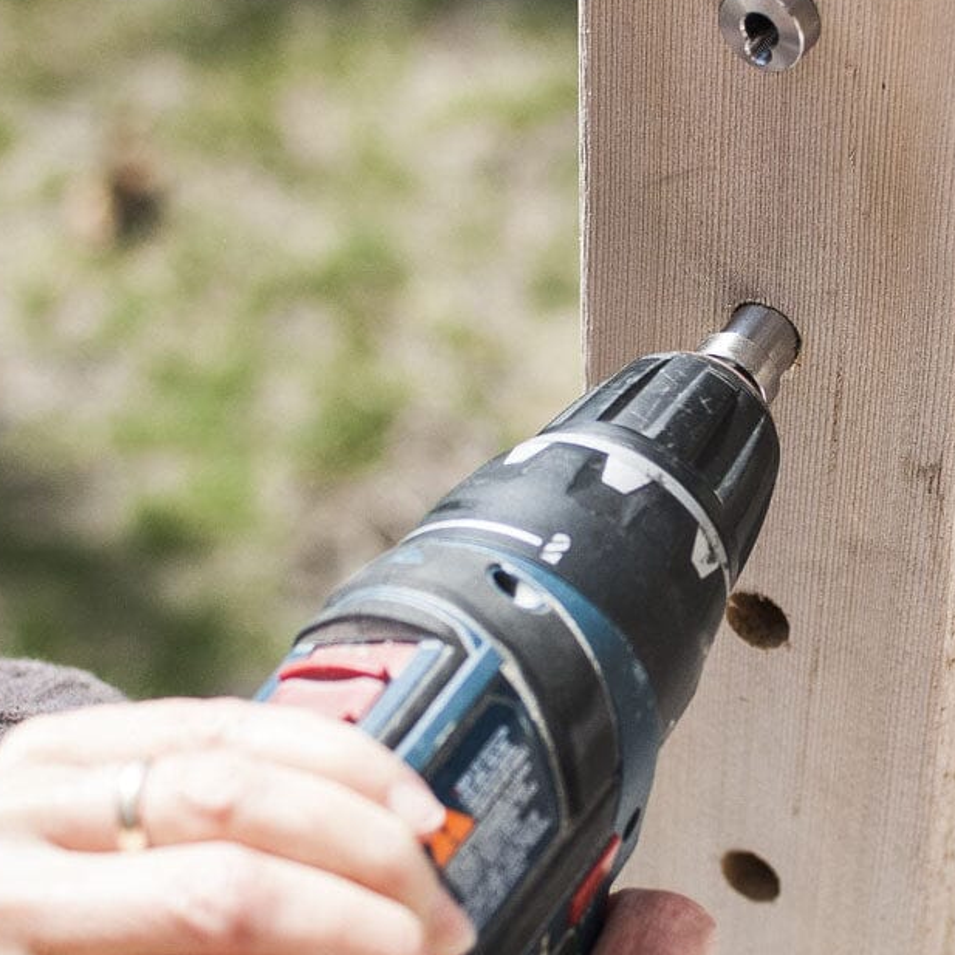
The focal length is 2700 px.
what depth is the cordless drill at (559, 632) at
Report lengths in cm. A rough figure will do. -> 56 cm.
What is the depth value of the drill label at (494, 808)? Report lengths in cm. A rough figure will do. -> 53 cm.
How much distance lies between the drill label at (494, 808) and the cordless drill at (559, 632), point to point? Report lengths in cm. A rough figure will do. -> 4 cm.
